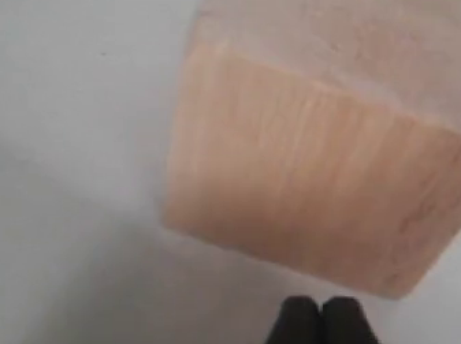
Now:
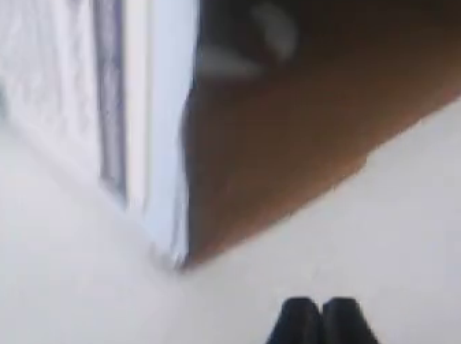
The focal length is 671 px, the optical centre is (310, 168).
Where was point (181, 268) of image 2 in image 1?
out of view
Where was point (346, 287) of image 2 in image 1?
out of view
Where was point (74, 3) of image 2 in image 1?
out of view
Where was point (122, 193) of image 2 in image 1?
out of view
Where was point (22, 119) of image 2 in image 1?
out of view
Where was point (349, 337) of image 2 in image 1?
on the gripper
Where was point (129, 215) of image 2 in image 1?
out of view
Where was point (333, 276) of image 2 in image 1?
out of view
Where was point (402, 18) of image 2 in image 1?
out of view
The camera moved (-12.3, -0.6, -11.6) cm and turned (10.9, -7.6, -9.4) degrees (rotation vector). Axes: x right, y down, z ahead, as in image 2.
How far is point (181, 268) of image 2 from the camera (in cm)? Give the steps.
Match in image 1: out of view, so can't triangulate
Depth ≈ 21.3 cm
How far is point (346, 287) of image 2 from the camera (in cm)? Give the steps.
Match in image 1: out of view, so can't triangulate
Depth ≈ 23.0 cm
